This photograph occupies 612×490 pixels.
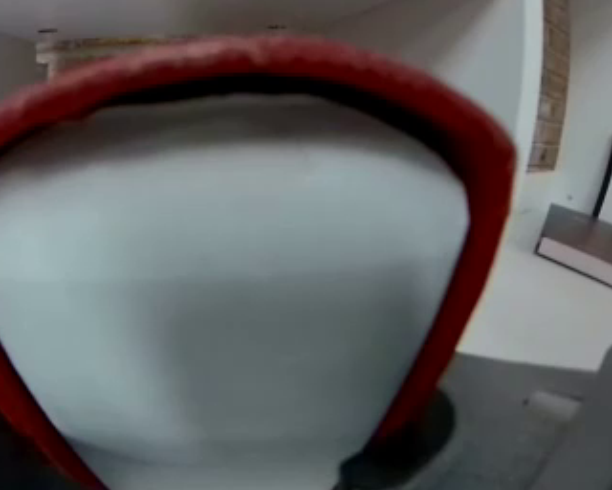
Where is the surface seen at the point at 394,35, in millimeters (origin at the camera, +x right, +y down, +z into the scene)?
(56, -111, 138)

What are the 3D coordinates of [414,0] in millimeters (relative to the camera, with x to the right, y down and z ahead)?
(64, -118, 118)

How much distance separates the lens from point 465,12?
98mm

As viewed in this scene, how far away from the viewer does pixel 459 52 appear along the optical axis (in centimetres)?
10.9

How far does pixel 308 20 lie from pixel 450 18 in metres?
0.116

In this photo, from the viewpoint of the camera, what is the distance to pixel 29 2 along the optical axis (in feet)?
0.225

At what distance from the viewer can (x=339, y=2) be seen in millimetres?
136

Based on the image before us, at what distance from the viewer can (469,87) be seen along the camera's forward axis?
0.110 metres

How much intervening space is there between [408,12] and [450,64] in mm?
41

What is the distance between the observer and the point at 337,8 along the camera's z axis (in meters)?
0.147

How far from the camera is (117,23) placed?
0.142 metres

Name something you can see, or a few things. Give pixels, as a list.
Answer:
- red hardcover book (207, 295)

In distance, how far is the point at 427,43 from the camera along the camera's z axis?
0.399 feet
